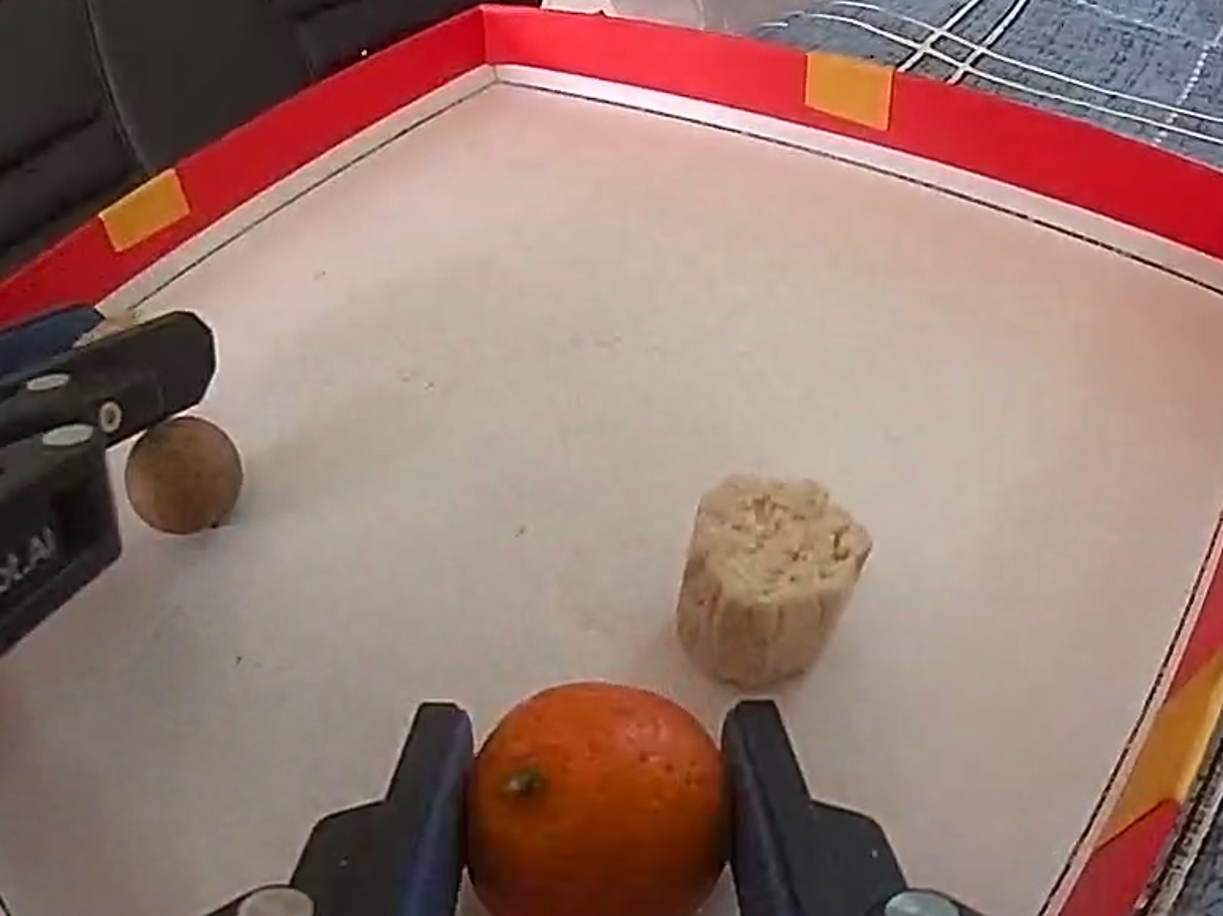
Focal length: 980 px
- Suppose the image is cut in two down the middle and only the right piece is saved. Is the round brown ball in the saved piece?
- no
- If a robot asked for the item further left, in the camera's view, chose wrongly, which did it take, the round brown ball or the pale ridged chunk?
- the pale ridged chunk
